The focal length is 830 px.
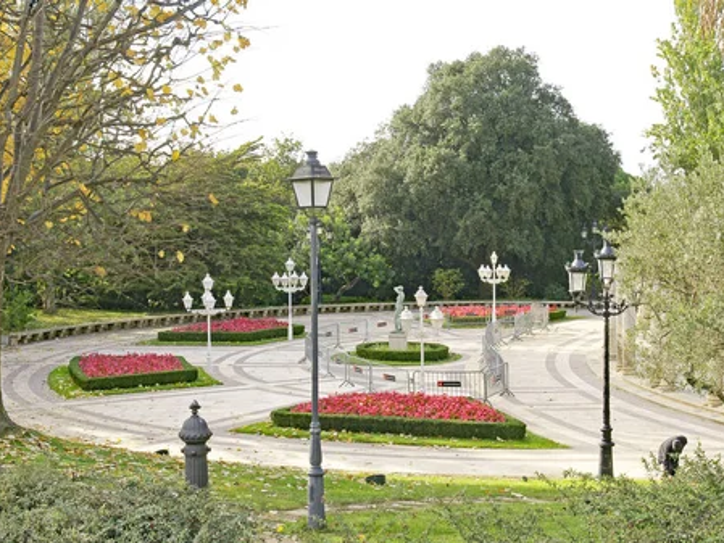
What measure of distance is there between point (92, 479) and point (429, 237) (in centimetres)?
4415

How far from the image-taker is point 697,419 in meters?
19.8

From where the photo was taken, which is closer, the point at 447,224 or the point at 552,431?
the point at 552,431

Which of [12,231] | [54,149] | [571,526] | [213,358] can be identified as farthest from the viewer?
[213,358]

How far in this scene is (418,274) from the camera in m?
54.2

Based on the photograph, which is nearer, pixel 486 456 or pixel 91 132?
pixel 91 132

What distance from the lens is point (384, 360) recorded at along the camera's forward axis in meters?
30.3

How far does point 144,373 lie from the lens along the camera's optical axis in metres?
24.6

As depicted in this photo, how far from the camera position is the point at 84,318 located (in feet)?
143

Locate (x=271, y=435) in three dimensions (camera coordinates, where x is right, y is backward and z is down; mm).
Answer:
(-1951, -18057, 3556)

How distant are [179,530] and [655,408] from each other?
59.4ft

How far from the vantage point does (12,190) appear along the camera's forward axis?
11.6 meters

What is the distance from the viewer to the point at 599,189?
51.3 m

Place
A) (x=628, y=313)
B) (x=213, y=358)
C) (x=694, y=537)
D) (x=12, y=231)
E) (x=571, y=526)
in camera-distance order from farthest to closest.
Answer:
(x=213, y=358) > (x=628, y=313) > (x=12, y=231) > (x=571, y=526) > (x=694, y=537)

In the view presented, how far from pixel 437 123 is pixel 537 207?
313 inches

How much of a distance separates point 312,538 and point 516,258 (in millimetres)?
48221

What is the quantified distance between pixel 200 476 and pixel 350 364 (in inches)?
731

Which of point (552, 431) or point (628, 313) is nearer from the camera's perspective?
point (552, 431)

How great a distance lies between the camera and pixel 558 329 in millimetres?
40601

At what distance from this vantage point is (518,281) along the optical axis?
53.1m

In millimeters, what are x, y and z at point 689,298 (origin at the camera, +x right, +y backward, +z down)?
(5305, -13450, 444)

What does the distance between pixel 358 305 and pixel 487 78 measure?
15974mm

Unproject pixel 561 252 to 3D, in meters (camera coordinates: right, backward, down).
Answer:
(12.28, -51.07, -1.19)
